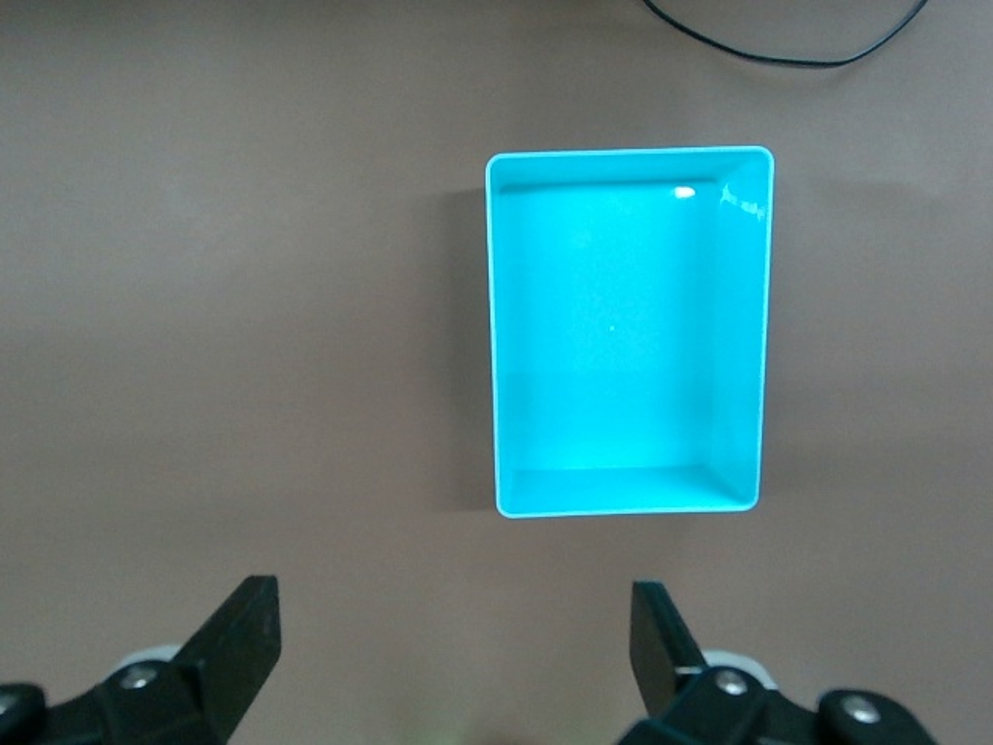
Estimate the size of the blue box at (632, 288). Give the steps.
Real size ≈ 31.8 cm
Edge pixels: (628, 149), (639, 512)
Apparent size = sqrt((639 - 628)^2 + (512 - 149)^2) = 363 px
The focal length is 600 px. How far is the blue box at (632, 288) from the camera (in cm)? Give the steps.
Depth = focal length * real size / apparent size = 600 * 31.8 / 363 = 52.6 cm
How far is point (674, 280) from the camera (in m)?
0.613
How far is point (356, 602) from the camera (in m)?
0.675
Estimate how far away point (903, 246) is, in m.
0.606
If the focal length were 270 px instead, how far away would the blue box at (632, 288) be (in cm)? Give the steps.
Depth = focal length * real size / apparent size = 270 * 31.8 / 363 = 23.7 cm
